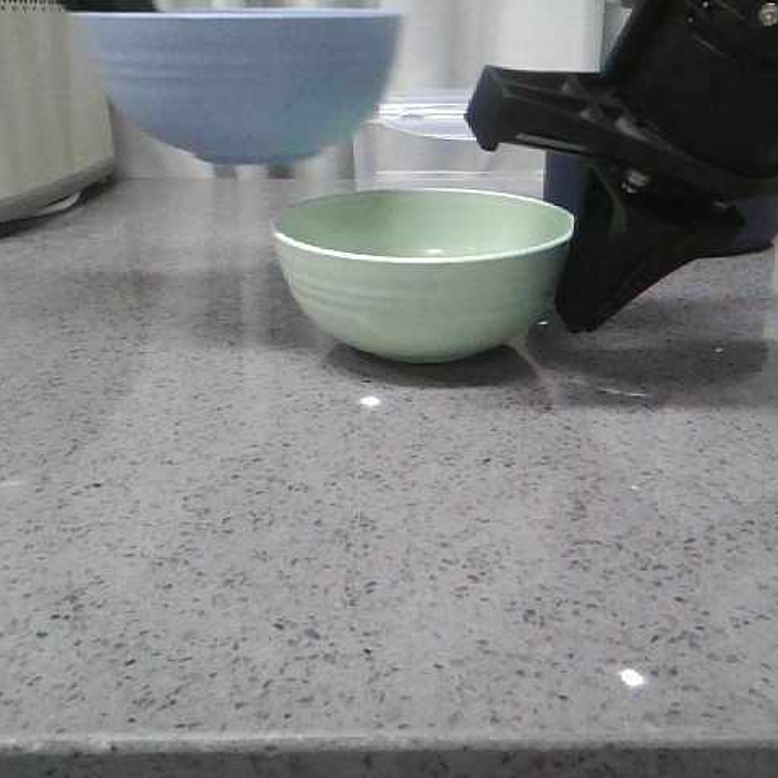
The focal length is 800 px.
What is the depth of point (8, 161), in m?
0.52
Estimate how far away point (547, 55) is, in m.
0.72
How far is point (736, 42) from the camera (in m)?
0.23
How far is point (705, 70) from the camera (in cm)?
24.0
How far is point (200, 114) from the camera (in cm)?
30.0
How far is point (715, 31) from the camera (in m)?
0.24
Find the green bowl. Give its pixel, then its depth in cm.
(412, 274), 29.1 cm
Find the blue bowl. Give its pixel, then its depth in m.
(229, 88), 0.294 m
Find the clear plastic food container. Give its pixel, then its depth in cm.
(412, 145), 75.0 cm
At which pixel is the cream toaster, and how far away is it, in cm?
(8, 117), 51.7 cm
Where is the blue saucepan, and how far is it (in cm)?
(566, 183), 51.7 cm
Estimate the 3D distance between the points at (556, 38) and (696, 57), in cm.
51.9
